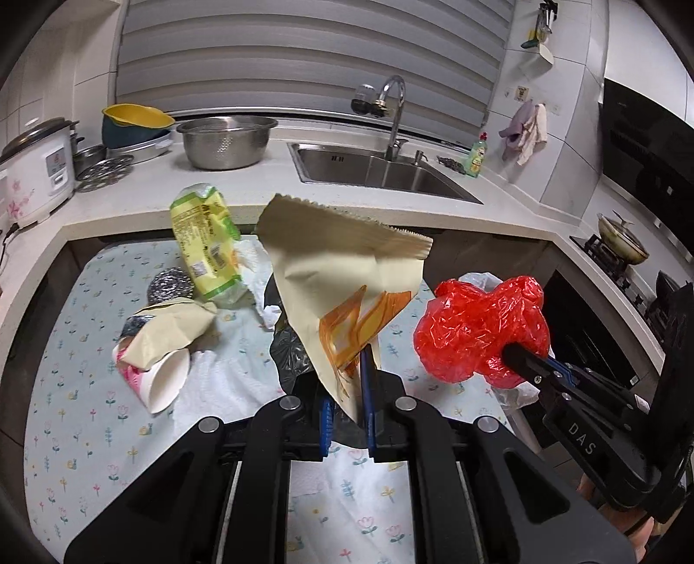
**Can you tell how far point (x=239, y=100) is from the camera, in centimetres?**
roughly 75.9cm

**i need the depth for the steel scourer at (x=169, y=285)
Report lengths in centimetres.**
roughly 31.3cm

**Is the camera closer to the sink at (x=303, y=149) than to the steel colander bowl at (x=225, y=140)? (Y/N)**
N

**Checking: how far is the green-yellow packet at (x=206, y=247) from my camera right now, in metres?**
roughly 0.332m

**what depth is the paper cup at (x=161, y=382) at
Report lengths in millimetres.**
roughly 220mm

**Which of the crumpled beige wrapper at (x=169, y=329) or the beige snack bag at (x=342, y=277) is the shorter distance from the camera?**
the beige snack bag

